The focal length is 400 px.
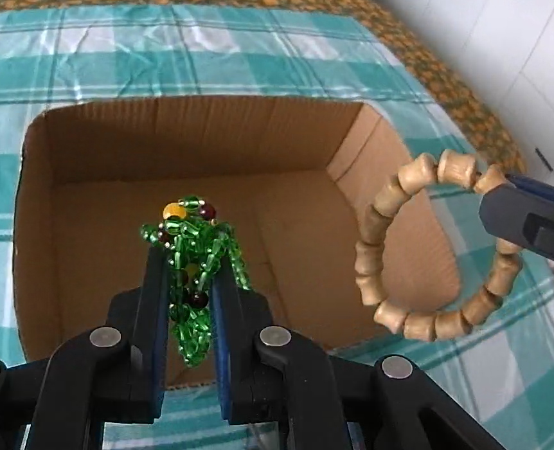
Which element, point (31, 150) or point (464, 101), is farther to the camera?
point (464, 101)

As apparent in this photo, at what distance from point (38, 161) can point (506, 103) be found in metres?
2.152

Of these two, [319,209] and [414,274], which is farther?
[319,209]

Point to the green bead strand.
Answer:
[197, 254]

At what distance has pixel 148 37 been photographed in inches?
18.68

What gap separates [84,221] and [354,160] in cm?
25.5

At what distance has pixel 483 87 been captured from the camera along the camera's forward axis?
1.885 m

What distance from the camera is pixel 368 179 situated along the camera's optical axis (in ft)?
1.212

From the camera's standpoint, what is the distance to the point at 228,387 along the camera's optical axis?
0.244ft

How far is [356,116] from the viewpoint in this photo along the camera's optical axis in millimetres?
361

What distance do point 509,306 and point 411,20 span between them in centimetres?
236.4

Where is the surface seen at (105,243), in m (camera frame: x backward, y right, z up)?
(-0.292, -0.133, -0.017)

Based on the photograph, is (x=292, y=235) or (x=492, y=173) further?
(x=292, y=235)

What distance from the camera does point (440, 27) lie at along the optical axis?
2.024 metres

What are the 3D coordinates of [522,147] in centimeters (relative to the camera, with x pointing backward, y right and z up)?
(-174.9, 130.0, 32.2)

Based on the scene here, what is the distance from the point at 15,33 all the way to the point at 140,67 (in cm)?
20.5

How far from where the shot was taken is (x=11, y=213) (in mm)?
280

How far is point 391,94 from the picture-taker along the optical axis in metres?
0.560

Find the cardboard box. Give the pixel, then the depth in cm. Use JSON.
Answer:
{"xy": [125, 222], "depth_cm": 30.8}
